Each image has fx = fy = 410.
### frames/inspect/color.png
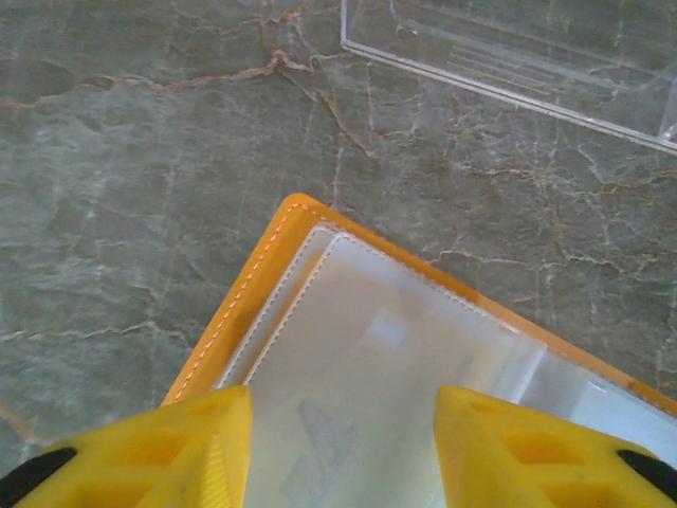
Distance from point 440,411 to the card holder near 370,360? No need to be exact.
3 cm
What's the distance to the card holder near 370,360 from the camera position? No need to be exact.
11 cm
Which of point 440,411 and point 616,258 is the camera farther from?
Point 616,258
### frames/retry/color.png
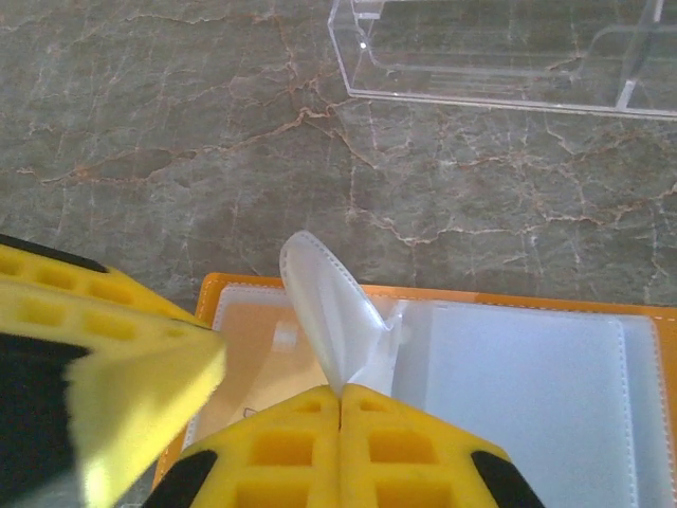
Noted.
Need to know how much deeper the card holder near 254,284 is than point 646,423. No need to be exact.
5 cm
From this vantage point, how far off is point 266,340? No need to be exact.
15 cm
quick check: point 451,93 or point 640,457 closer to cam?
Point 640,457
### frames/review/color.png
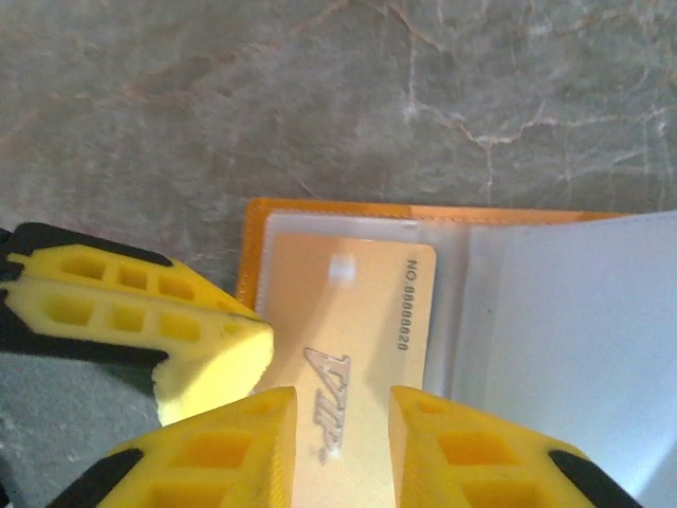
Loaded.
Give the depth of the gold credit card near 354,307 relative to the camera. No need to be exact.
12 cm
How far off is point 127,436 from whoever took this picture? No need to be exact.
9 cm
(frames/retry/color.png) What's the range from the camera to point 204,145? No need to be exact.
19 cm
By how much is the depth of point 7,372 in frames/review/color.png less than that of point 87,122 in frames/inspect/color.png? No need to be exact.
6 cm
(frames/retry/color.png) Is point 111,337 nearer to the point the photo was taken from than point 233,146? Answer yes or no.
Yes
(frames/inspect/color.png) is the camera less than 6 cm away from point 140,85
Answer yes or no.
No
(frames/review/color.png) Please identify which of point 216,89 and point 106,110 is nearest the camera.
Point 216,89
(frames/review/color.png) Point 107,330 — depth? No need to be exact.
9 cm
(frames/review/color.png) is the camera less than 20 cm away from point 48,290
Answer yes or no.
Yes
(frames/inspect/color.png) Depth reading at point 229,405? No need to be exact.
8 cm
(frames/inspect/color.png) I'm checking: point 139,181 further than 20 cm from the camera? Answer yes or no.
No
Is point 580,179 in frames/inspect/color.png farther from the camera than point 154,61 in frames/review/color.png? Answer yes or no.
No
